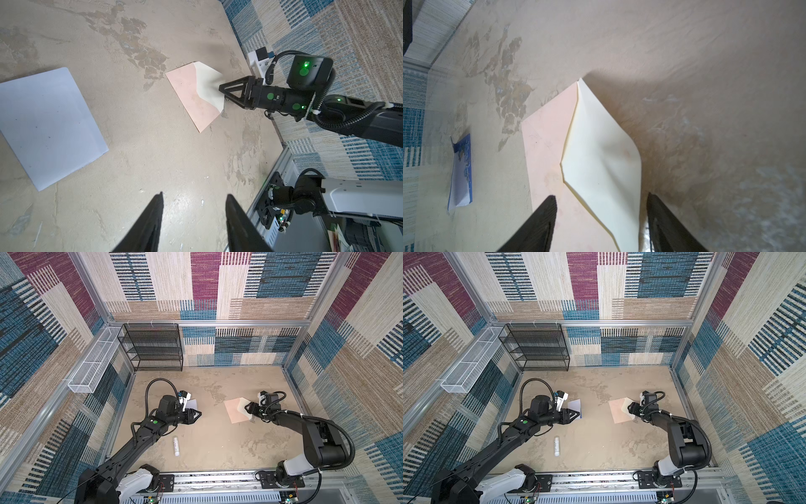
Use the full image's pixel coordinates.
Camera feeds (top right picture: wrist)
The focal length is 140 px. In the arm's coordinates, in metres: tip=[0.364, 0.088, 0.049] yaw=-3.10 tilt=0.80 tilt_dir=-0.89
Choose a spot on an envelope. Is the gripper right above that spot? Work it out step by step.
Envelope: pixel (545, 153)
Where the gripper would land: (617, 193)
Gap right in the image ≈ -0.098 m
Gap up in the image ≈ 0.029 m
Image right, in the arm's axes = (cos(yaw), sin(yaw)) = (cos(-3.10), sin(-3.10)) = (-0.999, -0.042)
Image up, in the arm's axes = (-sin(yaw), cos(yaw)) = (0.042, -0.999)
Move = gap right × image right + gap up × image up = -0.098 × (-0.999, -0.042) + 0.029 × (0.042, -0.999) = (0.099, -0.025) m
Target = tip + move = (0.364, 0.088) + (0.099, -0.025) = (0.463, 0.063) m
Distance to move = √(0.099² + (-0.025)²) = 0.102 m
Lined up (within 0.02 m)? 0.102 ≥ 0.02, so no
